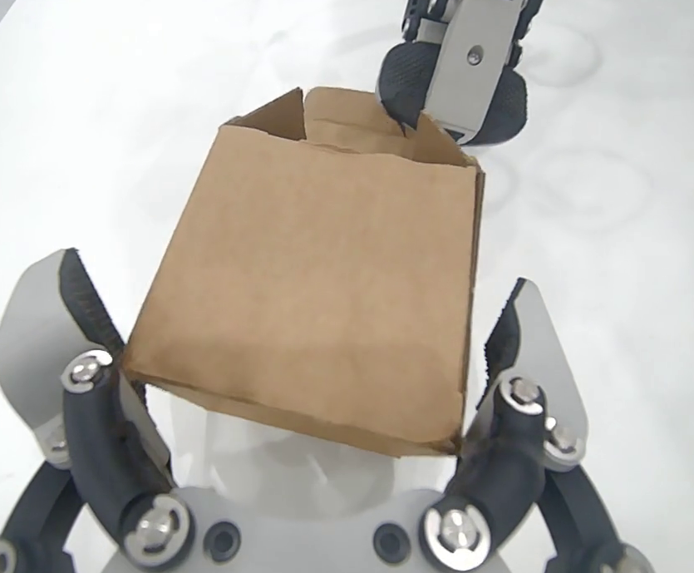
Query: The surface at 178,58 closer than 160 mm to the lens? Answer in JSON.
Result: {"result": false}
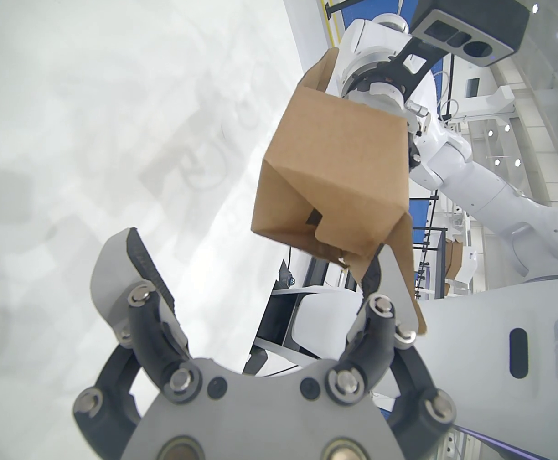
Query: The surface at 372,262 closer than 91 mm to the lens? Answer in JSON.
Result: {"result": false}
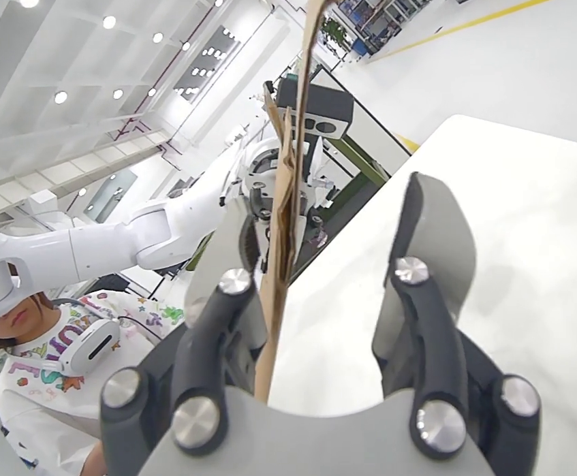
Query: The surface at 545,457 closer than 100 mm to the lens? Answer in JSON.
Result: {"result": false}
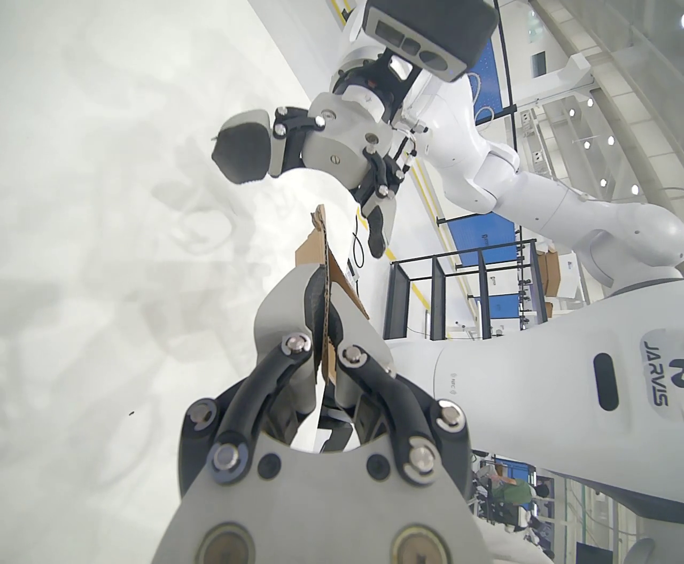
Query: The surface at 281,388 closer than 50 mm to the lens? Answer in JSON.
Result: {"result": false}
